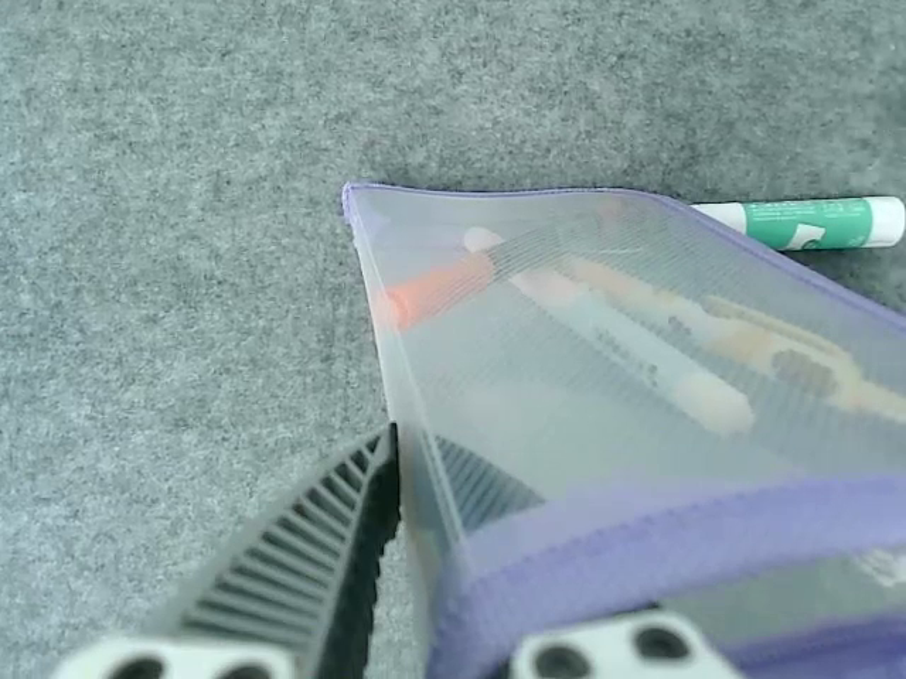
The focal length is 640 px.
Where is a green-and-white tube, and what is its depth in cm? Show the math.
Position in the image: (814, 221)
Edge pixels: (798, 201), (800, 249)
Span in the image = sqrt((800 - 798)^2 + (249 - 201)^2) = 48 px
True span: about 1.9 cm
Depth = focal length * true span / span in the image = 640 * 1.9 / 48 = 25.3 cm
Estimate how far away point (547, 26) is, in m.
0.279
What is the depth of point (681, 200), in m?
0.269
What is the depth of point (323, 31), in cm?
28.4
